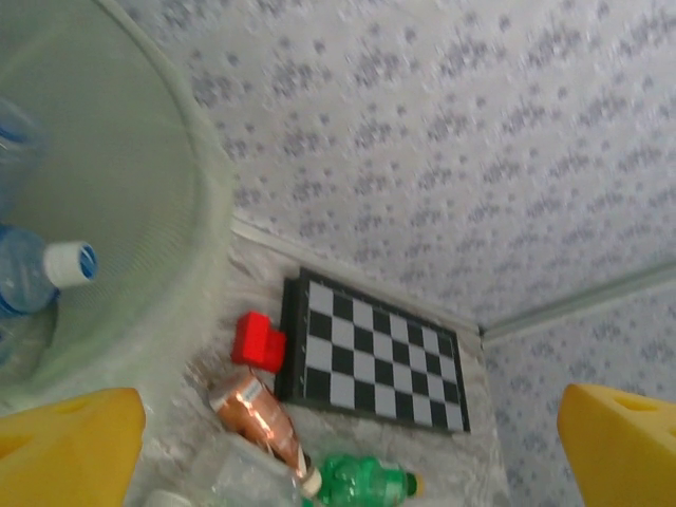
Does reaching the blue-capped bottle at column 36, row 268 with the camera take a longer move than reaching the red block at column 259, row 345?
Answer:
No
If a scanner bar swept this photo starting at its right side, which would it pass over later, the red block at column 259, row 345 or the blue-capped bottle at column 36, row 268?
Answer:
The blue-capped bottle
Facing the camera, which way do I nudge the blue-capped bottle at column 36, row 268 so it gets nearer the red block at column 259, row 345, my right or left?
Answer:
Left
A gripper starting at the camera moves straight at a fixed speed. Which of the blue-capped bottle at column 36, row 268 or the red block at column 259, row 345 takes less time to reach?
Answer:
The blue-capped bottle
